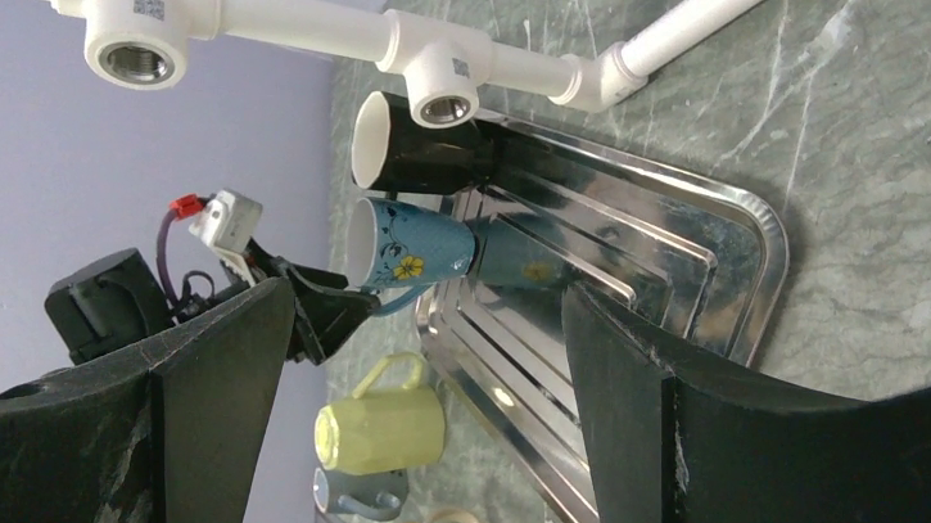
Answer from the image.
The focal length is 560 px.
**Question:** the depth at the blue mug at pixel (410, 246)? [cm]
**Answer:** Around 47.4cm.

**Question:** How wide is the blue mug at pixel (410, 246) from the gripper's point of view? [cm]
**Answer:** Just about 10.8cm.

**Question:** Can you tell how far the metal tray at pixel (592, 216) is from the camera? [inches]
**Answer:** Roughly 15.8in.

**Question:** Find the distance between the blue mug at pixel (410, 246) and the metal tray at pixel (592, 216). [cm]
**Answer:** Close to 15.6cm.

